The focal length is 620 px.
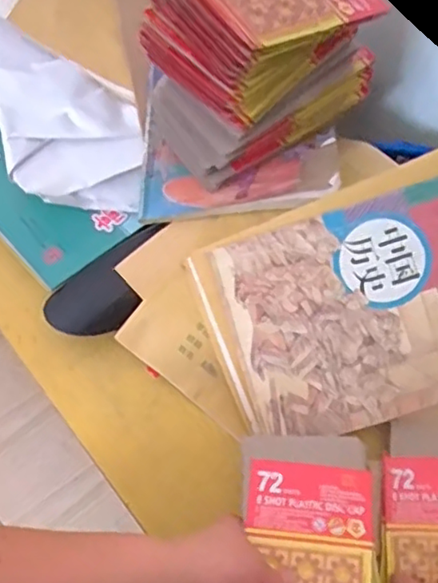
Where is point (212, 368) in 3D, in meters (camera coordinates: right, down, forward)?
(-0.006, 0.070, 0.550)

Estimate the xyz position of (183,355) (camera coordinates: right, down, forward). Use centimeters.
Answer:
(-3.2, 5.8, 55.3)

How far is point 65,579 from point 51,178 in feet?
1.33

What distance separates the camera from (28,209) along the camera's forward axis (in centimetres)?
62.9

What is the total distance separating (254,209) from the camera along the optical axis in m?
0.56

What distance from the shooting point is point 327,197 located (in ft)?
1.79

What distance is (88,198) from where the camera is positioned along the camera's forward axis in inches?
24.33

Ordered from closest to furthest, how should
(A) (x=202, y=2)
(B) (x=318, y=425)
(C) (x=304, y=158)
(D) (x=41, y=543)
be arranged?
(D) (x=41, y=543)
(A) (x=202, y=2)
(B) (x=318, y=425)
(C) (x=304, y=158)

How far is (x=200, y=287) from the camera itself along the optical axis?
0.55 m

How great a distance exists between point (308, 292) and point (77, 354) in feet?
0.75

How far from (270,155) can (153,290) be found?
0.17 meters

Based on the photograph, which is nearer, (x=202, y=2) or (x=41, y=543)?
(x=41, y=543)

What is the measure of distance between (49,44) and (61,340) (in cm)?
29.5

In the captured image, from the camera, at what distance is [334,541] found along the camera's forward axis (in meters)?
0.45

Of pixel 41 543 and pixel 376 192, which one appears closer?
pixel 41 543

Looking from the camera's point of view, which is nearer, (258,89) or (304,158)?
(258,89)

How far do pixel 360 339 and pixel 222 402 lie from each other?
0.450ft

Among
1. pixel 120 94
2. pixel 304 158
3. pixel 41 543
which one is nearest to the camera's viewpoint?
pixel 41 543

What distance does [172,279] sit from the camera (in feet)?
1.83

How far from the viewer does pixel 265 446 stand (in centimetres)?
49.0

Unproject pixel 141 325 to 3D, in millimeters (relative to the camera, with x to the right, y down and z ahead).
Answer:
(-70, 32, 563)

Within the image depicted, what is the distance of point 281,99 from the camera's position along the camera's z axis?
51.9 centimetres

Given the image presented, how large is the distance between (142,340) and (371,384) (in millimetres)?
207
